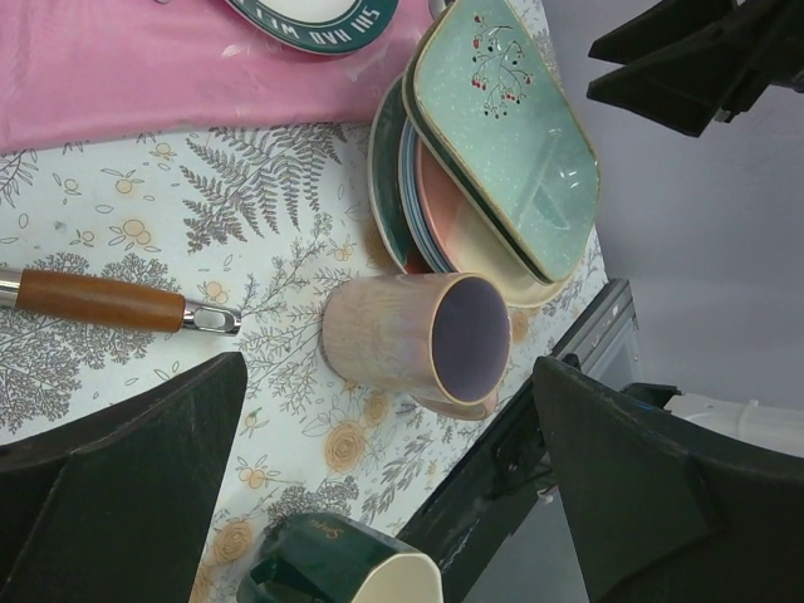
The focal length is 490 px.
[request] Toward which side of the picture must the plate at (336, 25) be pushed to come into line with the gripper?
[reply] right
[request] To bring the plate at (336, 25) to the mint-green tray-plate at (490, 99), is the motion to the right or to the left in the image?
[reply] right
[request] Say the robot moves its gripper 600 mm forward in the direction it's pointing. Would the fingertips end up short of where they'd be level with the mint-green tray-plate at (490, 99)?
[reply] no
